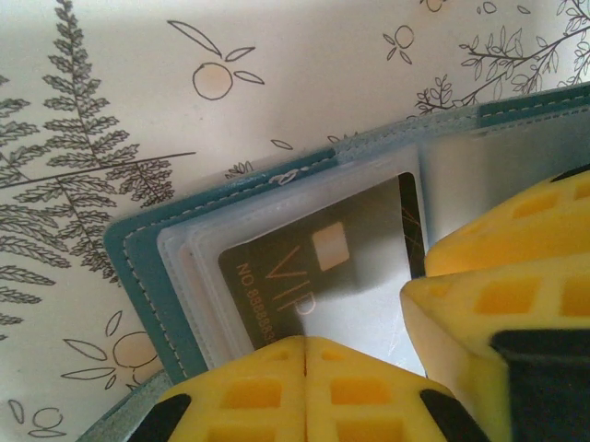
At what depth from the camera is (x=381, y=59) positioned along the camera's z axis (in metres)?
0.093

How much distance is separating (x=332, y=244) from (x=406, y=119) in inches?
1.66

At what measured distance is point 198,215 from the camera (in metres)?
0.082

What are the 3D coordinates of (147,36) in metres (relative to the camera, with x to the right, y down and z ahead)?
(-0.030, -0.037, 0.071)

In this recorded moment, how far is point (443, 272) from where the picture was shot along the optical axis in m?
0.094

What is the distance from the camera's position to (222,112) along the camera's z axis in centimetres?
8.1

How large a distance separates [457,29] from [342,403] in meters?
0.101

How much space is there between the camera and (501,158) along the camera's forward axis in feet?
0.337

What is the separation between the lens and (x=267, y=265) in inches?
3.36

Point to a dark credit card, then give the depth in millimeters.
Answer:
(314, 261), 91 millimeters

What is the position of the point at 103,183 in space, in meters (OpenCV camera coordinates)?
(-0.041, -0.008, 0.076)

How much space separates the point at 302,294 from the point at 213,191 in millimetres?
34

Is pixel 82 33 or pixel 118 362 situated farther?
pixel 118 362

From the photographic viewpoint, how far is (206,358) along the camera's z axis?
0.088 metres

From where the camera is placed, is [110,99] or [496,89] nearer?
[110,99]

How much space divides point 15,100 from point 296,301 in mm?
72

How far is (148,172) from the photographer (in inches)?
3.09

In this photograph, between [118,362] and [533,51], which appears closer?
[118,362]
